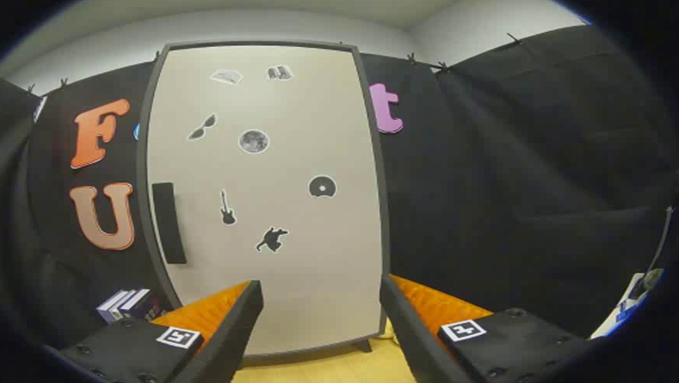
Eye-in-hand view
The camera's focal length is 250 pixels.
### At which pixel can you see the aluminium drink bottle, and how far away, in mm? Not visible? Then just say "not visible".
not visible

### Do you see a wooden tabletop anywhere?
yes

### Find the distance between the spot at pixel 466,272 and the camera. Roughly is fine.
1085 mm

